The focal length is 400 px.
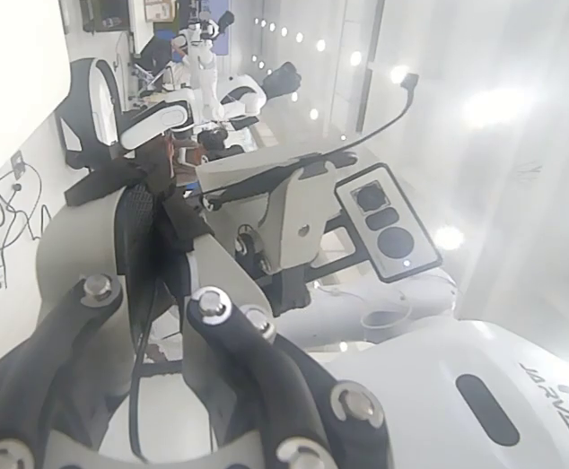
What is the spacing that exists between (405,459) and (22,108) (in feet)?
1.80

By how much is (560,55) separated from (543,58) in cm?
11.6

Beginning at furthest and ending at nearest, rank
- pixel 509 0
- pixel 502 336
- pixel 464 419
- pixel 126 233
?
pixel 509 0
pixel 502 336
pixel 464 419
pixel 126 233

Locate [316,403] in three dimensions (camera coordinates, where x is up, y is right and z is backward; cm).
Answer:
(-3.1, 0.4, -8.2)

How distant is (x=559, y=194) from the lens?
4709 millimetres

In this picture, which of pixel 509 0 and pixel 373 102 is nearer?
pixel 509 0

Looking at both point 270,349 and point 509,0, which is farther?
point 509,0

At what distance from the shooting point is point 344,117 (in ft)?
21.29

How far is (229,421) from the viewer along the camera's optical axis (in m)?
0.09

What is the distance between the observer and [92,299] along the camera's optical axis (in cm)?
8.5

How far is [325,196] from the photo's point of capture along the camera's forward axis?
0.16m

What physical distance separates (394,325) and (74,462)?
554 mm

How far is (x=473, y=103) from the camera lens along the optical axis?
505.2 centimetres

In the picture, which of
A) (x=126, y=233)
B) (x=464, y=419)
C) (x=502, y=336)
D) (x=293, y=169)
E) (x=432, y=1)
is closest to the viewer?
(x=126, y=233)

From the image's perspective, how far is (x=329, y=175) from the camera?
0.15 m

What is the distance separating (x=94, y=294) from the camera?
0.283 feet

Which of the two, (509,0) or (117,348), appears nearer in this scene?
(117,348)

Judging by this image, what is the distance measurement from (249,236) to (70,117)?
227.8 cm

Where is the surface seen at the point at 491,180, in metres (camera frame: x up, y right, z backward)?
(0.623, 2.061, -5.122)

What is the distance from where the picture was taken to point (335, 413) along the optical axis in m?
0.08

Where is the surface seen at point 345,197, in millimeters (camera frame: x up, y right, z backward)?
(23, 32, -260)

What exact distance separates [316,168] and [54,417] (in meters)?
0.11

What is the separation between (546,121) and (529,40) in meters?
0.79
